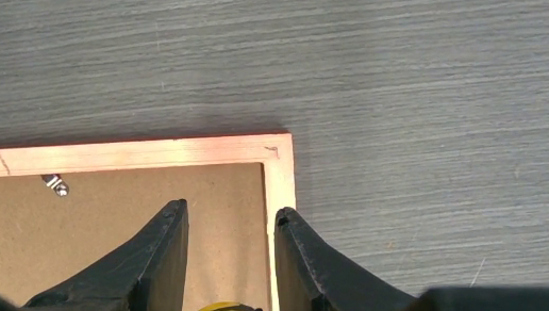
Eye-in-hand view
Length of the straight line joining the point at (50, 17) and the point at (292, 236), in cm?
21.6 cm.
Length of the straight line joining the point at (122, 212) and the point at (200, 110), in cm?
7.4 cm.
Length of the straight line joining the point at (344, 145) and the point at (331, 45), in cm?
5.7 cm.
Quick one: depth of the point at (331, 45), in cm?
26.2 cm.
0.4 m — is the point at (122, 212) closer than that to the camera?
Yes.
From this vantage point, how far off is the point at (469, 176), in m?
0.273 m.
